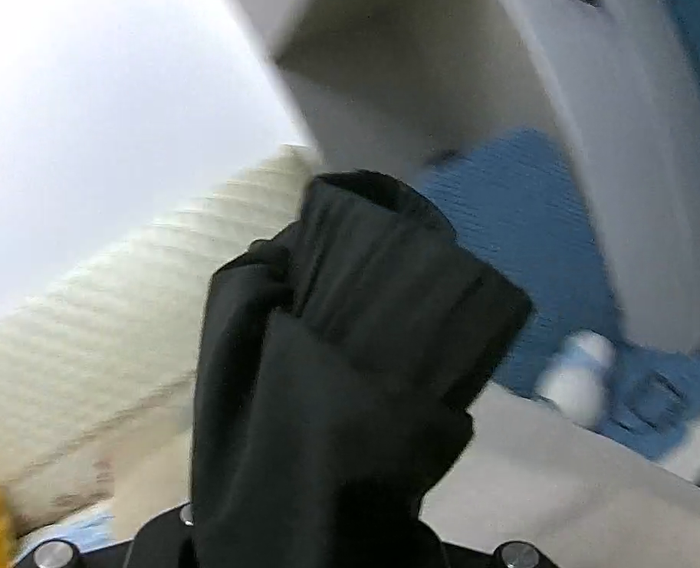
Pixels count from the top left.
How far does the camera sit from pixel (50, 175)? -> Approx. 37.9 in.
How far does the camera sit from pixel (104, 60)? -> Approx. 38.2 in.
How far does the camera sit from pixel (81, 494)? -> Approx. 38.2 in.
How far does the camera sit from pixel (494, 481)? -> Approx. 21.8 in.
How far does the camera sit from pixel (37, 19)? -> Approx. 34.8 in.
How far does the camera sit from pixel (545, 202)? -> Approx. 32.5 in.
